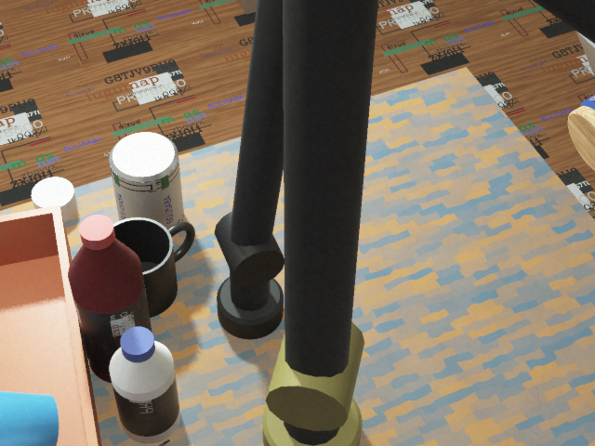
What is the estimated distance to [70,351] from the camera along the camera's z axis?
1.051m

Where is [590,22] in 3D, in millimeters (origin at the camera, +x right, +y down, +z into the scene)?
(153, -105, 528)

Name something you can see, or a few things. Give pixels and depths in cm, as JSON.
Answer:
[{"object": "can", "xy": [147, 178], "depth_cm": 106.7}, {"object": "cap", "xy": [55, 195], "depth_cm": 115.5}]

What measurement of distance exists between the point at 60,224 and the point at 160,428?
247 mm

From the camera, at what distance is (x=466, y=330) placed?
108.5cm

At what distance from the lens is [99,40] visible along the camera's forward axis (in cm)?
232.0

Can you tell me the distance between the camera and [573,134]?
1108 millimetres

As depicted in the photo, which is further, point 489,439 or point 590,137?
point 590,137

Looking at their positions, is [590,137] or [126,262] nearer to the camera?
[126,262]

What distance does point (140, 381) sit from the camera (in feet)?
2.992

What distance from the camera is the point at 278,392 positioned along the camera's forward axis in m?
0.870

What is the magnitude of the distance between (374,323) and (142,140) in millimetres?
319

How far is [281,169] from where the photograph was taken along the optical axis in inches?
35.69

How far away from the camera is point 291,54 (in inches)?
23.67

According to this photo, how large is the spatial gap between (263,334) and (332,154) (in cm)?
44.5

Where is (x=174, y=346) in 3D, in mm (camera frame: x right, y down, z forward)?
(-129, 129, 1063)

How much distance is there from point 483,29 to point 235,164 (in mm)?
1318

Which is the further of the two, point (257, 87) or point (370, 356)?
point (370, 356)
